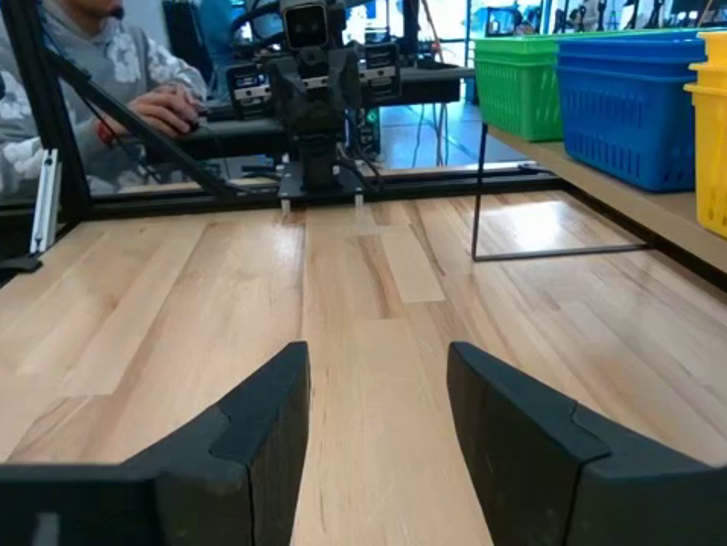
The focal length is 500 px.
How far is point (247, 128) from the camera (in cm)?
98.7
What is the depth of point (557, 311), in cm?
43.8
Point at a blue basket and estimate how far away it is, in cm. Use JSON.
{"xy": [627, 111], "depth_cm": 25.9}
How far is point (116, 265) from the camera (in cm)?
56.7
